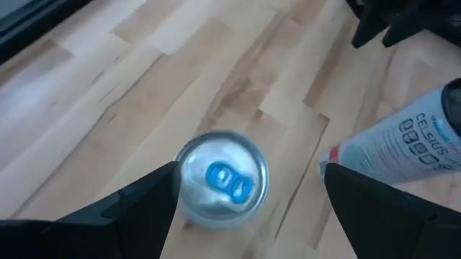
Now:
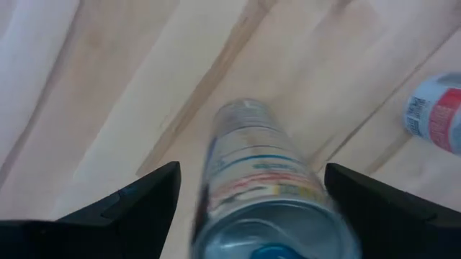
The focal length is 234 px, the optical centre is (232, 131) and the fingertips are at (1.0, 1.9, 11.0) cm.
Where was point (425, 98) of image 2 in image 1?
[323, 161]
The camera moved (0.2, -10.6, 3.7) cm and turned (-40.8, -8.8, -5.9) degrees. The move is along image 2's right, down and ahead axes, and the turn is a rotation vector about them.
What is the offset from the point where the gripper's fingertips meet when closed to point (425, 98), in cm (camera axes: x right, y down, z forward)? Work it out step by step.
In image 1: (323, 161)
Lens distortion: small
With the camera's turn undone = (323, 161) rotated by (40.8, 8.8, 5.9) degrees = (396, -14)
Parallax in y = -14 - 98 = -112 px
Pixels from centre = -14 - 131 = -145 px
Depth = (focal length · move down - pixels from centre · move ahead) / parallax = (234 · (-10.6) - (-145) · 3.7) / (-112) = (-2480.4 - (-536.5)) / (-112) = -1943.9 / (-112) = 17.4 cm
Right of the camera ≈ 14.6 cm
Down from the camera ≈ -2.5 cm
From the fingertips = (right, down, depth) - fingertips = (14.6, -2.5, 17.4) - (1.0, 1.9, 11.0) = (13.6, -4.4, 6.4) cm
Between the fingers? no
